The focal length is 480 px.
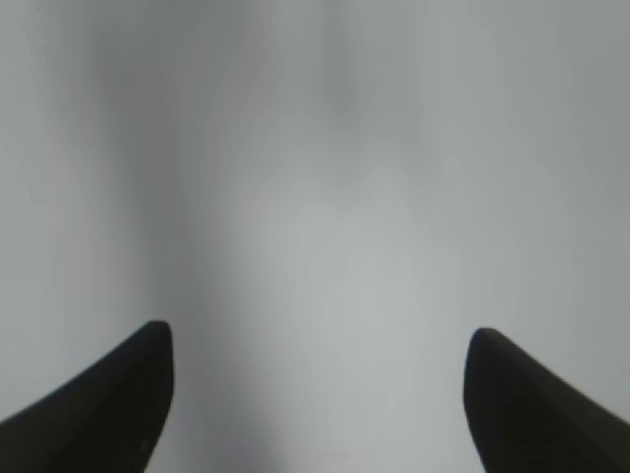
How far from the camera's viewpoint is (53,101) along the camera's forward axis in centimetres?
26.2

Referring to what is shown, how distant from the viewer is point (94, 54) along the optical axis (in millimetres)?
260

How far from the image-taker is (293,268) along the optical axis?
276 millimetres

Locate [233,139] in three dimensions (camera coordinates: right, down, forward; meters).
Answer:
(-0.045, -0.045, 0.267)

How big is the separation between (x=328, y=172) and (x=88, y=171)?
5.17 inches

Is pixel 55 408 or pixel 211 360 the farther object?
pixel 211 360

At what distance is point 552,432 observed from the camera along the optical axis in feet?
0.268

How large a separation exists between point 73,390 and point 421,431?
249 millimetres

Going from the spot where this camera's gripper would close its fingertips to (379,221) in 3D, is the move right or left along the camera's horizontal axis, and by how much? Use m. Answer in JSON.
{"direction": "right", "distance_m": 0.034}

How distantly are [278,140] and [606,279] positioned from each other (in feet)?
0.669

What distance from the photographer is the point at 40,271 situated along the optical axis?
0.894 ft

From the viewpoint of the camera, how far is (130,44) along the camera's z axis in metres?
0.260

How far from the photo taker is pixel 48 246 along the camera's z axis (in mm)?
271

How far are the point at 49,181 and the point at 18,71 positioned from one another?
0.060 metres

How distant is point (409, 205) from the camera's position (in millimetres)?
273

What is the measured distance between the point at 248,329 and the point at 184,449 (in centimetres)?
8.3

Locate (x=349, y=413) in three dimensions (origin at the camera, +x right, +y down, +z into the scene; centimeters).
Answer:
(2.1, 11.4, 28.8)

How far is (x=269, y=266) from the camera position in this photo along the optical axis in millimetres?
275

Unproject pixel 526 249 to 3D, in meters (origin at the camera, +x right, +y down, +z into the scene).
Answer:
(0.121, 0.017, 0.278)

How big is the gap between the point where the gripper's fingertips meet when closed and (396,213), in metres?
0.165

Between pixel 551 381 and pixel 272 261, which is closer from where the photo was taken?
pixel 551 381

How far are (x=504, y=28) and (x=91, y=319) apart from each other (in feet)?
0.919

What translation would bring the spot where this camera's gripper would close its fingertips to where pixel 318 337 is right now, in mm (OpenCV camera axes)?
(-1, 33, 161)

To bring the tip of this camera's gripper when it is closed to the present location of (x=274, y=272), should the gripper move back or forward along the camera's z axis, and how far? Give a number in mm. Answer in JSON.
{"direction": "forward", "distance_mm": 156}

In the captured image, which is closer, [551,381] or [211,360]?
[551,381]
